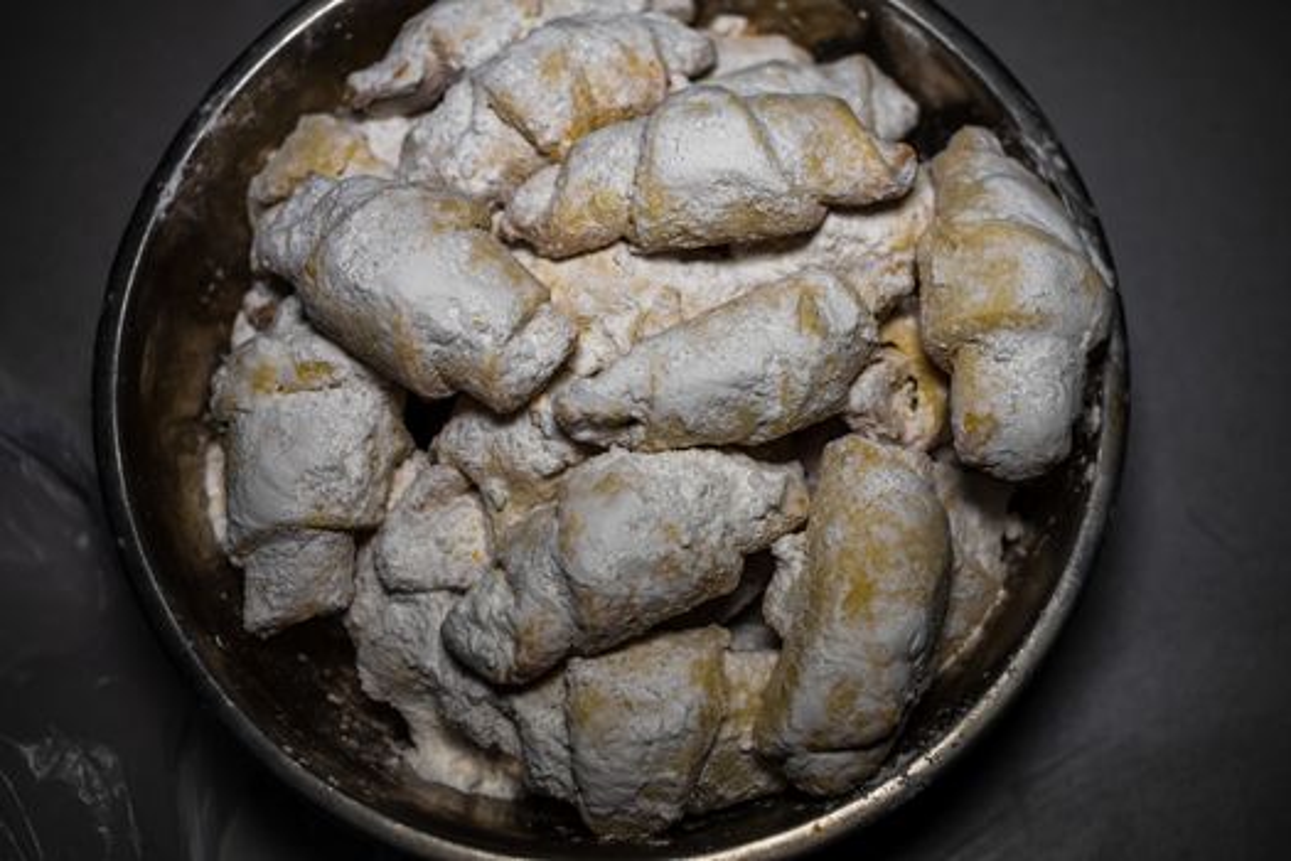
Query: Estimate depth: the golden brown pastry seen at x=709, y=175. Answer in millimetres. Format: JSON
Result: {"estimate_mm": 431}
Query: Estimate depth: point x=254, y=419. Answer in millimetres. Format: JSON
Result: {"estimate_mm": 453}
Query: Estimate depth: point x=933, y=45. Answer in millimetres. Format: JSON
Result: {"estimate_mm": 483}
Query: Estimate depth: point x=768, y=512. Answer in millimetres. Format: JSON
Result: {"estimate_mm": 436}
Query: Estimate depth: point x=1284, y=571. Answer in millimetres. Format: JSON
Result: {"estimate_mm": 570}
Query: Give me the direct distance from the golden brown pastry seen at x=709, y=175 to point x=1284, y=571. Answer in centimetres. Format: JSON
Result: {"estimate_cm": 24.6}
